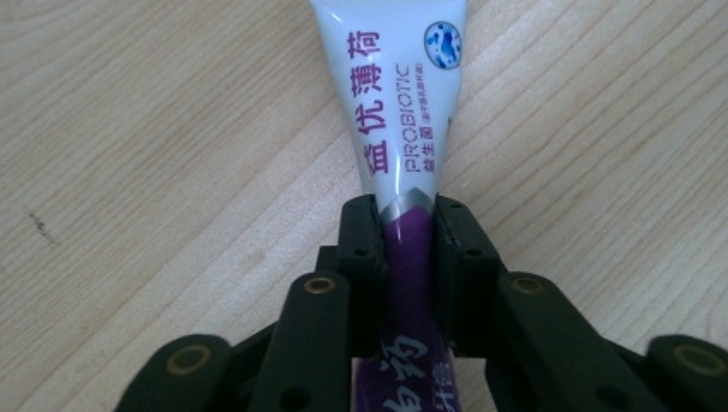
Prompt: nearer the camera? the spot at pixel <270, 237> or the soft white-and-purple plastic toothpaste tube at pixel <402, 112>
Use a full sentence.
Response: For the spot at pixel <270, 237> versus the soft white-and-purple plastic toothpaste tube at pixel <402, 112>, closer to the camera is the soft white-and-purple plastic toothpaste tube at pixel <402, 112>.

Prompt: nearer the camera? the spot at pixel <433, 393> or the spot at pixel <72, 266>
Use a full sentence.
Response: For the spot at pixel <433, 393> versus the spot at pixel <72, 266>, closer to the camera is the spot at pixel <433, 393>.

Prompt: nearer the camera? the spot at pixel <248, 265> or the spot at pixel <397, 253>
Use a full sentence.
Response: For the spot at pixel <248, 265> versus the spot at pixel <397, 253>, closer to the camera is the spot at pixel <397, 253>.

